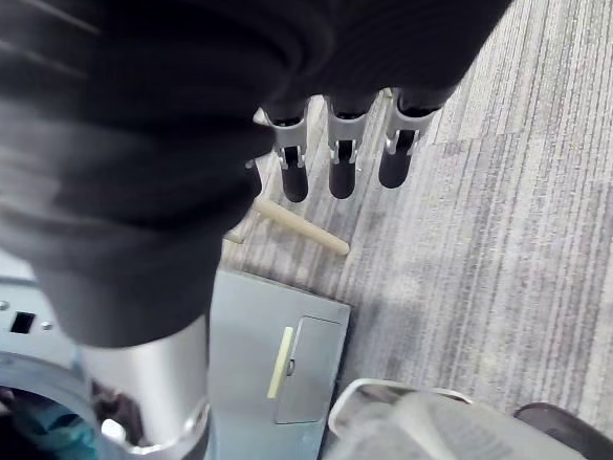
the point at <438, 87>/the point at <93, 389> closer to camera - the point at <93, 389>
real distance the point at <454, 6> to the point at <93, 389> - 103 millimeters
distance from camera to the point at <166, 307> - 60 millimeters
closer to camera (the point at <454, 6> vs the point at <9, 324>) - the point at <454, 6>
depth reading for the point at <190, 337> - 66 millimeters
